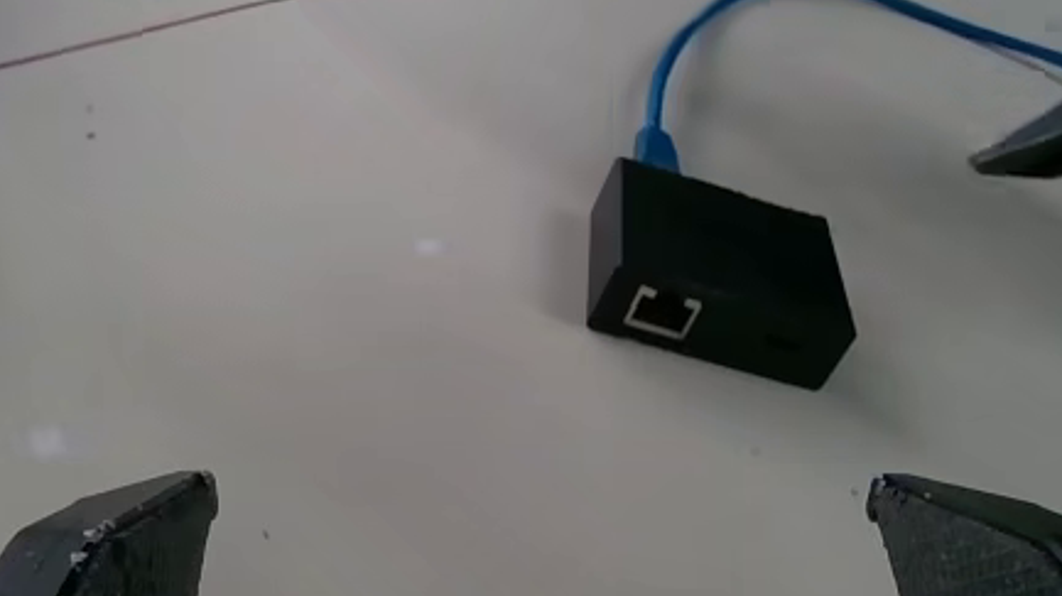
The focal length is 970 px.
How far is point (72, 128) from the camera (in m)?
0.210
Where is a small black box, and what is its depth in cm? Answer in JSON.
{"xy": [714, 275], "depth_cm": 20.3}
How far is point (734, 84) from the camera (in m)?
0.299
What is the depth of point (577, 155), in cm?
25.4
